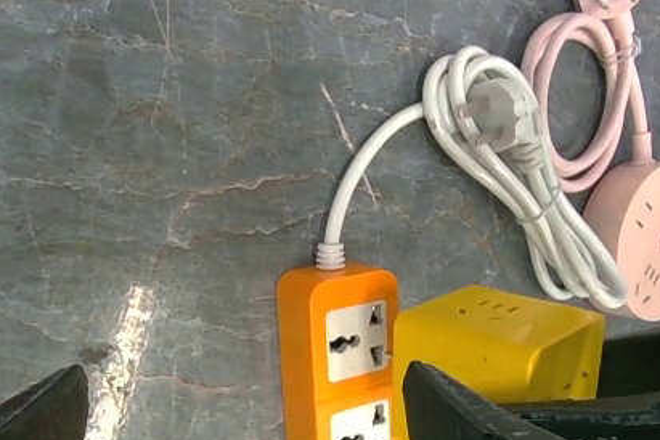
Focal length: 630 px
For a grab at the centre of this view, which way would the grab be too far relative to the pink round power strip near (651, 212), left or right?
A. left
B. right
A
In a per-half count of items, which half's total, left or right, does the pink round power strip near (651, 212) add to?
A. right
B. left
A
